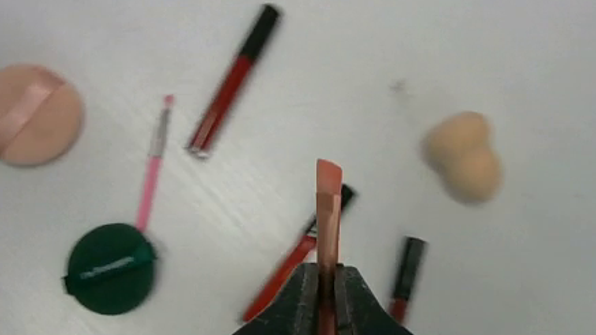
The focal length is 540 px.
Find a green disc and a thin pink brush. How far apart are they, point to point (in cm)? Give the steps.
Green disc: at (109, 267), depth ≈ 30.1 cm
Thin pink brush: at (158, 142), depth ≈ 31.9 cm
Offset across the image ≈ 7.6 cm
Depth offset = 31.9 − 30.1 = 1.8 cm
Total distance = √(offset across the image² + depth offset²) = √(7.6² + 1.8²) = 7.8 cm
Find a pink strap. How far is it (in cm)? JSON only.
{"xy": [10, 124], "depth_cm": 29.7}
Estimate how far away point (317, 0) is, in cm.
34.4
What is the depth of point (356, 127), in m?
0.34
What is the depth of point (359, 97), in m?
0.34
